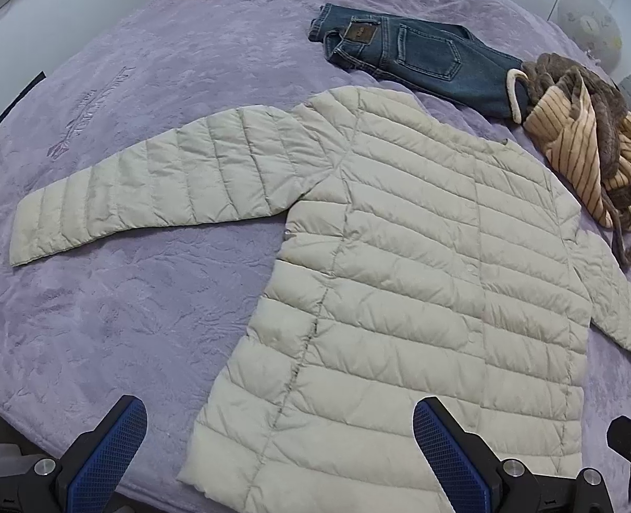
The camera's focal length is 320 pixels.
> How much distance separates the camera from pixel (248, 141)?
The camera is 36.4 cm from pixel (248, 141).
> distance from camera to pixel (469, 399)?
Depth: 25.1 cm.
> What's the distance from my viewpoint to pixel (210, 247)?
32.0 cm.
